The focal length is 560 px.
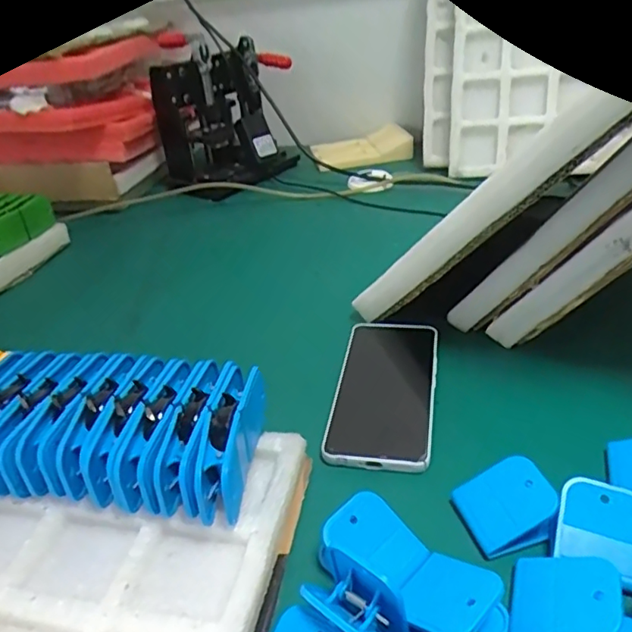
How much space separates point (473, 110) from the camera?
0.858 metres

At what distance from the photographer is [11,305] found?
673 mm

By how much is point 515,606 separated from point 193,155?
859mm

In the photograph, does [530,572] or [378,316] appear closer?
[530,572]

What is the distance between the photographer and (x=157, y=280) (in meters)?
0.710

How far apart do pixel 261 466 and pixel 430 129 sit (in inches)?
27.66

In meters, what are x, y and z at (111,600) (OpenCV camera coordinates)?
(-0.109, 0.153, 0.303)

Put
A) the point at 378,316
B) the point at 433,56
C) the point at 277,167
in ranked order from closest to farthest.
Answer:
the point at 378,316
the point at 433,56
the point at 277,167

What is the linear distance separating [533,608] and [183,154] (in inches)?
34.04

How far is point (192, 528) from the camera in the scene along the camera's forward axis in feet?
1.120

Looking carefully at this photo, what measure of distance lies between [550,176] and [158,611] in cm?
35.8

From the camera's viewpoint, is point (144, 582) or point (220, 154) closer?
point (144, 582)

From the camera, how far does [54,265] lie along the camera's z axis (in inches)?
29.42

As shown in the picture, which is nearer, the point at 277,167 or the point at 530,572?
the point at 530,572

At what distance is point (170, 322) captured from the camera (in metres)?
0.695

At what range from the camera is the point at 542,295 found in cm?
46.3

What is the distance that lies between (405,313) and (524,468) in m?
0.217

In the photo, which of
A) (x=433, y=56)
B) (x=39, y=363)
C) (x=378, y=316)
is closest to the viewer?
(x=39, y=363)

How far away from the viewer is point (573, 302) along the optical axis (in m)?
0.449

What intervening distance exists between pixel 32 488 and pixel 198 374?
0.415ft

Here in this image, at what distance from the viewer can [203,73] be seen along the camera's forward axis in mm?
871

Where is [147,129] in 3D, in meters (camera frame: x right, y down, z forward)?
(-0.276, -0.305, 0.926)

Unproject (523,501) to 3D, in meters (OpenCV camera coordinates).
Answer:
(0.127, 0.113, 0.346)
